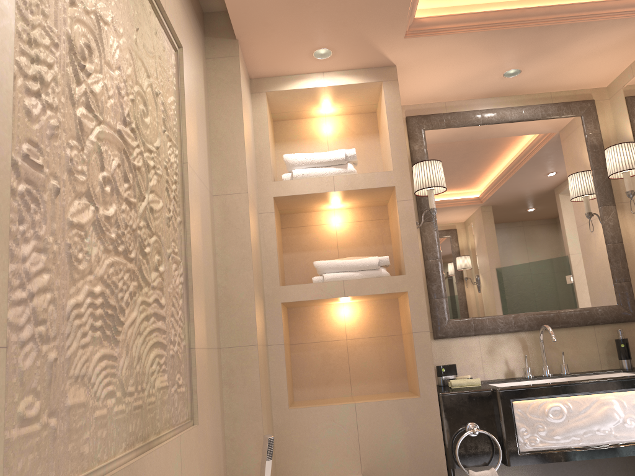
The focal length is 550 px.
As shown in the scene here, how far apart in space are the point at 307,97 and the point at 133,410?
2056 mm

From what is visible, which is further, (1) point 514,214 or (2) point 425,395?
(1) point 514,214

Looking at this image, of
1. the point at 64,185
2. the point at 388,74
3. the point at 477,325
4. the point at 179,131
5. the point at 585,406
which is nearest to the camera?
the point at 64,185

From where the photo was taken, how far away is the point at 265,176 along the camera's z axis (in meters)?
2.74

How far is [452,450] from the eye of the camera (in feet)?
8.10

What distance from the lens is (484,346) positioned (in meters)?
3.04

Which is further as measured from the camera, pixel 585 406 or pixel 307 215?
pixel 307 215

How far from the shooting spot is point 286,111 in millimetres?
3078

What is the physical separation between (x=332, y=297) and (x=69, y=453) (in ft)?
5.70

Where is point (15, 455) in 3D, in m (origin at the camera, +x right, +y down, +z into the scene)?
(-0.44, 0.31, 0.79)

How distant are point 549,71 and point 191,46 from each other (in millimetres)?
1997

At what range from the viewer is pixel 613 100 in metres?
3.26

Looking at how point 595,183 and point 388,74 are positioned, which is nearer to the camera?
point 388,74

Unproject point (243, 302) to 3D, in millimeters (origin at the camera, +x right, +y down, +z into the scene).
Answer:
(-303, 263, 2250)

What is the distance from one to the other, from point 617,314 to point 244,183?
2.17 meters

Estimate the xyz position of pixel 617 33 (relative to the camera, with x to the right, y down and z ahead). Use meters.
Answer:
(1.48, -1.01, 2.72)

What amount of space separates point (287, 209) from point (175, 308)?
137cm

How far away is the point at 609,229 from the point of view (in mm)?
3114

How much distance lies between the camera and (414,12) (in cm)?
248

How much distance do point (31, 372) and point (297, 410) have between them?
1.80 metres

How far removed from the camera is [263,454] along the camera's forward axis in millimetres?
1947

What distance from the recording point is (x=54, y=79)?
1.03 m

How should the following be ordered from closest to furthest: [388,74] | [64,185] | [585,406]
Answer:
[64,185] → [585,406] → [388,74]
